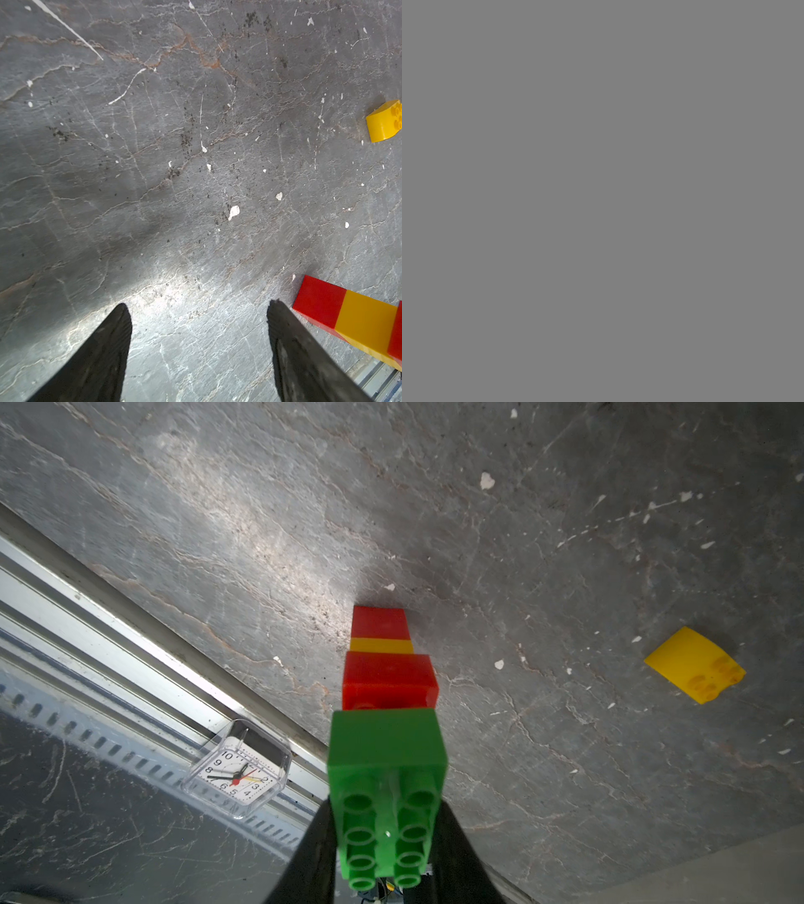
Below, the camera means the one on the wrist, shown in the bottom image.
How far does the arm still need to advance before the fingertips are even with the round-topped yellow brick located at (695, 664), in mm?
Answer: ~109 mm
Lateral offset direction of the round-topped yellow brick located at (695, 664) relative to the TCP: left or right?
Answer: Right
